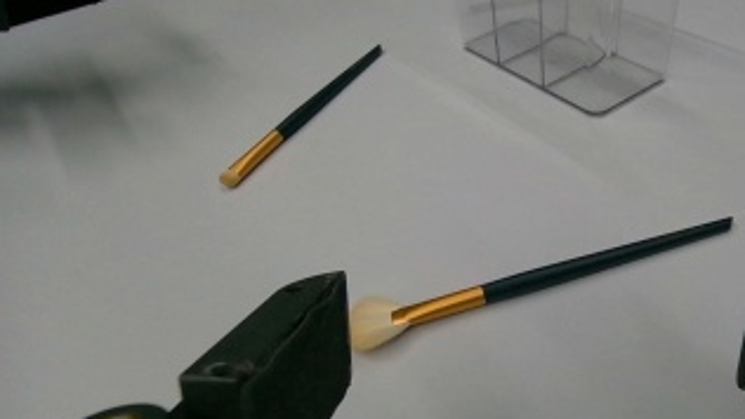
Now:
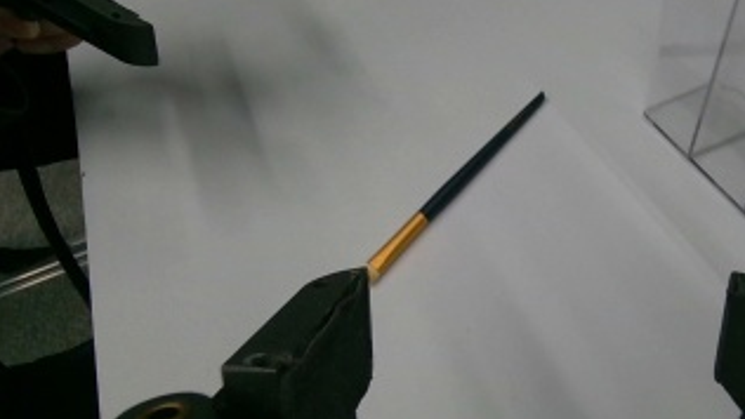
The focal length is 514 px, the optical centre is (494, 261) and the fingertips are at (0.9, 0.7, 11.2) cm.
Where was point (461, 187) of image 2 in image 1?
[315, 111]
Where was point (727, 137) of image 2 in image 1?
[528, 48]
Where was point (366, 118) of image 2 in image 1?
[225, 87]
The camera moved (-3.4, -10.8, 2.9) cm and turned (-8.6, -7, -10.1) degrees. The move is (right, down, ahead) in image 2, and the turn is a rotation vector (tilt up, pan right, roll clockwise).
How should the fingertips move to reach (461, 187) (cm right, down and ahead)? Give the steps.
Match in image 1: (315, 111)
Lens distortion: small
Without the rotation = (315, 111) rotated by (8.6, 7, 10.1) degrees = (410, 4)
Shift in y = 4 - 187 = -183 px
Pixels from centre = 4 - 261 = -257 px
Depth = (focal length · move down - pixels from centre · move ahead) / shift = (514 · (-10.8) - (-257) · 2.9) / (-183) = (-5551.2 - (-745.3)) / (-183) = -4805.9 / (-183) = 26.3 cm
Right of the camera = (x - centre x) · depth / focal length = (461 - 494) · 26.3 / 514 = -1.7 cm
Down from the camera = (y - centre y) · depth / focal length = (187 - 261) · 26.3 / 514 = -3.8 cm
From the fingertips = (right, down, depth) - fingertips = (-1.7, -3.8, 26.3) - (0.9, 0.7, 11.2) = (-2.6, -4.5, 15.1) cm
Would closing now pinch that exact spot? no
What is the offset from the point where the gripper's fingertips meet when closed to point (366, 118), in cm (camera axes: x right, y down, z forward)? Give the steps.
Match in image 1: (225, 87)
Lens distortion: small
Without the rotation = (225, 87) rotated by (8.6, 7, 10.1) degrees = (326, -33)
Shift in y = -33 - 118 = -151 px
Pixels from centre = -33 - 261 = -294 px
Depth = (focal length · move down - pixels from centre · move ahead) / shift = (514 · (-10.8) - (-294) · 2.9) / (-151) = (-5551.2 - (-852.6)) / (-151) = -4698.6 / (-151) = 31.1 cm
Right of the camera = (x - centre x) · depth / focal length = (366 - 494) · 31.1 / 514 = -7.7 cm
Down from the camera = (y - centre y) · depth / focal length = (118 - 261) · 31.1 / 514 = -8.7 cm
From the fingertips = (right, down, depth) - fingertips = (-7.7, -8.7, 31.1) - (0.9, 0.7, 11.2) = (-8.6, -9.4, 19.9) cm
Would closing now pinch that exact spot? no
